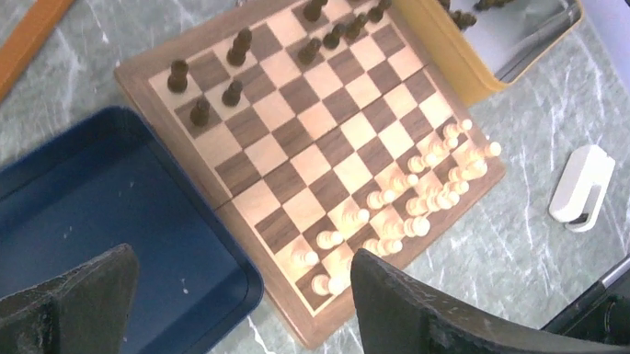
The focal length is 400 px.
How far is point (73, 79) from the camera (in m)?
0.339
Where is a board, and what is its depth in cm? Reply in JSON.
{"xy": [292, 153], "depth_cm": 35.6}
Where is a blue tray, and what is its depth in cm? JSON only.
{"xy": [97, 192], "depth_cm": 32.8}
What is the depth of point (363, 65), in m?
0.392
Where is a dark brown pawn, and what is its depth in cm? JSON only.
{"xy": [200, 111], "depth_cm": 32.0}
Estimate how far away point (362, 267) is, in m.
0.131
